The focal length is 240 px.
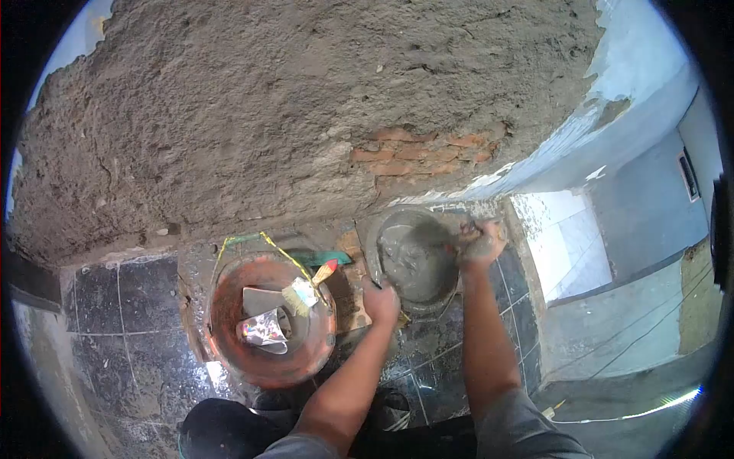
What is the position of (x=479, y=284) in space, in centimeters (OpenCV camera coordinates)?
(19.3, 9.2, 37.3)

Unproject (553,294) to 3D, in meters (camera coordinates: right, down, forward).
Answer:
(1.064, 0.361, 1.017)

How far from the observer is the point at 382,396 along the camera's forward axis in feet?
1.931

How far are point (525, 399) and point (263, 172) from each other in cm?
60.9

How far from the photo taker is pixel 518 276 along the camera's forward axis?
102.2cm

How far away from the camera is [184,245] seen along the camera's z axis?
0.556 meters

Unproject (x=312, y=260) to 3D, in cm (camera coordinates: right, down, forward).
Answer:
(-15.9, 8.0, 65.0)

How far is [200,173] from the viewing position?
345 mm

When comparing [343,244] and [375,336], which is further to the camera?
[343,244]

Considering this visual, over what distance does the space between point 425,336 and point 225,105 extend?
2.664 ft

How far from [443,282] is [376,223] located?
255mm

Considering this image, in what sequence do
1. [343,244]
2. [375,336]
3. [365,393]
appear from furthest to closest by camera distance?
1. [343,244]
2. [375,336]
3. [365,393]

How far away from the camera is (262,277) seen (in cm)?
53.2

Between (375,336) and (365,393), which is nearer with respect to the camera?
(365,393)

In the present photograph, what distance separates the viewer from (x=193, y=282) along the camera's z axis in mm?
529

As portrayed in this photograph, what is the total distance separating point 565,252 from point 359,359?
162.0cm

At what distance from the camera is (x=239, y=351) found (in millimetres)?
435

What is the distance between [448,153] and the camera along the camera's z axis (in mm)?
611

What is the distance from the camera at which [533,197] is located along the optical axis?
122.8 centimetres

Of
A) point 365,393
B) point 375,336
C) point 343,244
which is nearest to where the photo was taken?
point 365,393

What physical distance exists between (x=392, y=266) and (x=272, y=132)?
0.437 metres

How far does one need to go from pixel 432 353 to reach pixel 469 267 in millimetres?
481
